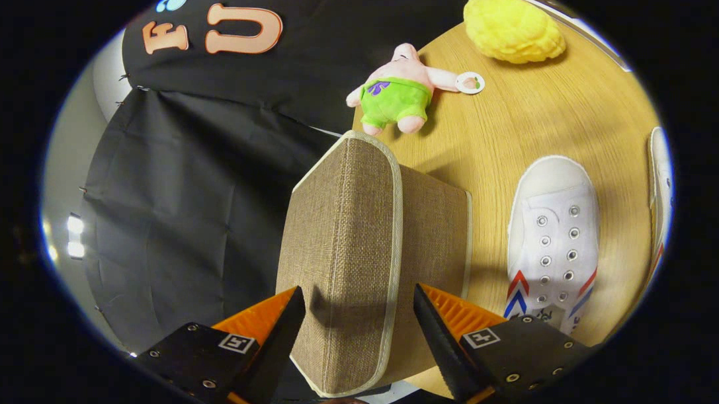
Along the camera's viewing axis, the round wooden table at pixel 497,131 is 242 millimeters out.
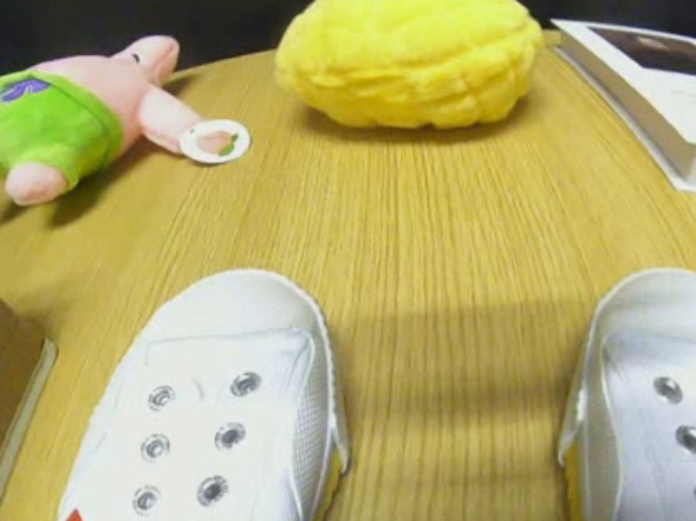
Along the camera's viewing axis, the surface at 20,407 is 220 millimeters out.
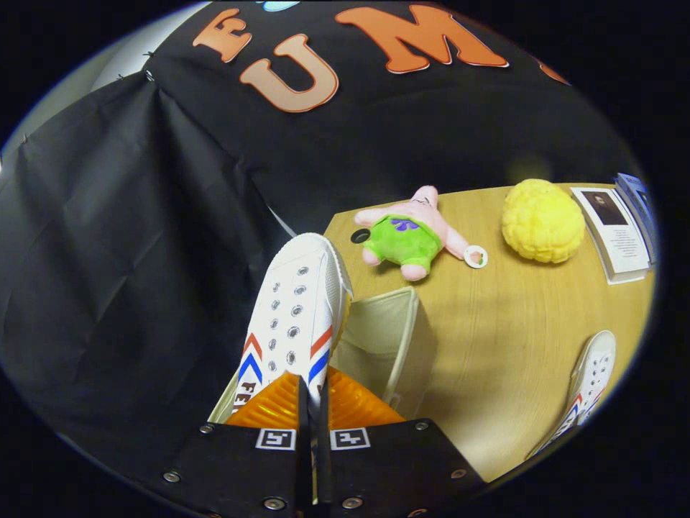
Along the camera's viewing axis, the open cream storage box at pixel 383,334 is 294 millimeters out.
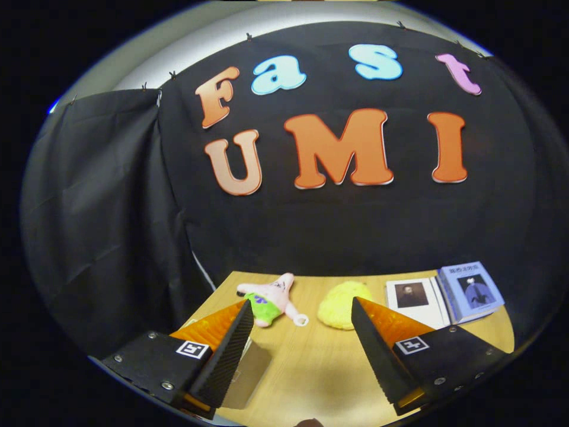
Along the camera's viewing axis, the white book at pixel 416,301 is 456 millimeters out.
